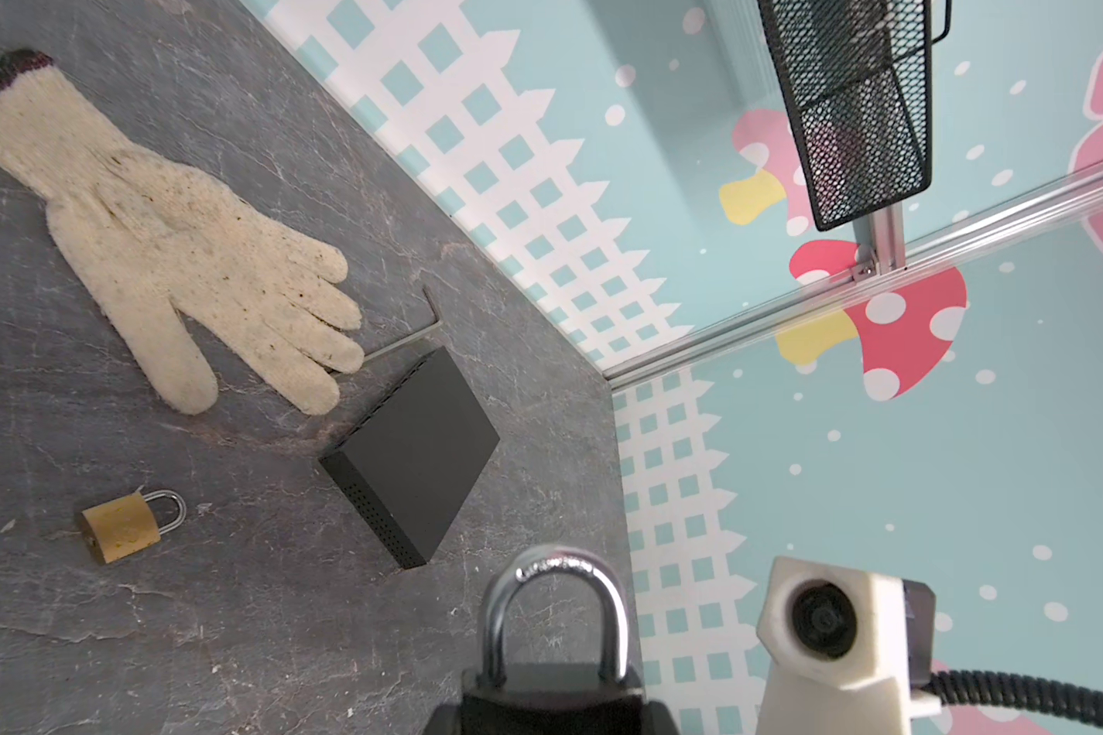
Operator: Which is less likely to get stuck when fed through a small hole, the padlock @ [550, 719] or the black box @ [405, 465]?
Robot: The padlock.
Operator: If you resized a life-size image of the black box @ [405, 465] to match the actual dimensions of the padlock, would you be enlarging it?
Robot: No.
